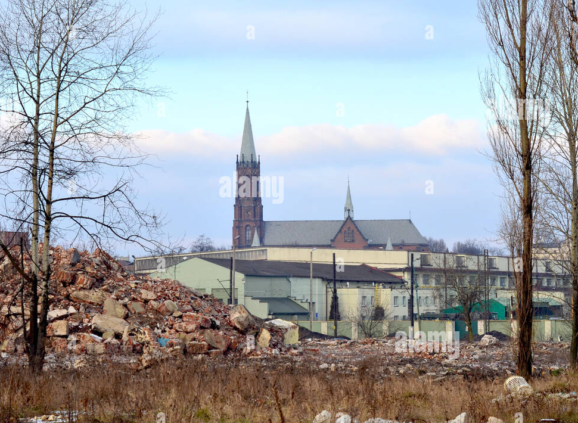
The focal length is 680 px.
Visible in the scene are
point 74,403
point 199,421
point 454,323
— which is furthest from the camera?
point 454,323

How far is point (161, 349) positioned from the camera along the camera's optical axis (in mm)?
20120

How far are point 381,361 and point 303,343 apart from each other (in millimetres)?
12580

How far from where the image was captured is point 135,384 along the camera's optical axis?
1038 centimetres

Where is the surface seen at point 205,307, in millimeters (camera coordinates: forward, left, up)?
(26272, 3267, -3753)

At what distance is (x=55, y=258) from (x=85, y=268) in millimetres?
1289

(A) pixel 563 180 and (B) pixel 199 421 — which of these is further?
(A) pixel 563 180

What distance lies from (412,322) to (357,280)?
17.6m

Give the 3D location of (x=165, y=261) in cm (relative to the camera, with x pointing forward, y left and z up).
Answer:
(6131, 1129, -454)

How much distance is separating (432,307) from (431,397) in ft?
218

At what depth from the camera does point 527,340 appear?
1188 centimetres

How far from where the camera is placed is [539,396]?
9.13 meters

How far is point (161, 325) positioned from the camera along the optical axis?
74.8 feet

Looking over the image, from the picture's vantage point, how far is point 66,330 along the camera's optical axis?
21.0 meters

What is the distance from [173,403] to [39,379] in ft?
11.2

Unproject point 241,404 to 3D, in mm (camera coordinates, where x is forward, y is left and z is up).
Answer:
(8736, 622, -2502)

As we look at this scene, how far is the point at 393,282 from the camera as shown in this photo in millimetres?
71102

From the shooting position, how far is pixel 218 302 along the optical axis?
2916cm

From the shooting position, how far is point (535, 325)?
40.2 metres

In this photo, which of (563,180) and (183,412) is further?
(563,180)

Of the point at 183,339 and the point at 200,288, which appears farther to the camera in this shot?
the point at 200,288

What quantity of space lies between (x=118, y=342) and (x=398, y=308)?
51.4m

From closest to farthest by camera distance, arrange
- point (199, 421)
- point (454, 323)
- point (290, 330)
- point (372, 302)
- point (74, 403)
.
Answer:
point (199, 421), point (74, 403), point (290, 330), point (454, 323), point (372, 302)
